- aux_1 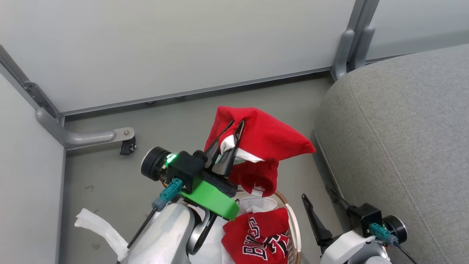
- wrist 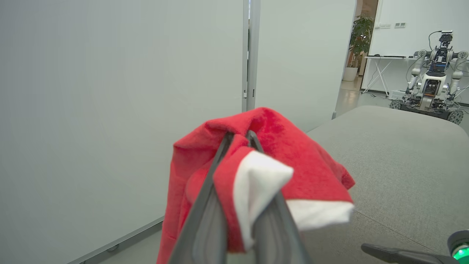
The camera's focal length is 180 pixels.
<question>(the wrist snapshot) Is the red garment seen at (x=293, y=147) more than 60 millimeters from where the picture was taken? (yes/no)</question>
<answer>Yes</answer>
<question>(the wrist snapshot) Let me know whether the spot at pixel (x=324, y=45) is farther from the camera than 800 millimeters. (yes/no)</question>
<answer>Yes</answer>
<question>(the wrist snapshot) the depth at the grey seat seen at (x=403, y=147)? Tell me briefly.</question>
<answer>553 millimeters from the camera.</answer>
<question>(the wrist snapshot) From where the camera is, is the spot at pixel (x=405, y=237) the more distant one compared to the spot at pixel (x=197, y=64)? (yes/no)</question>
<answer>No</answer>
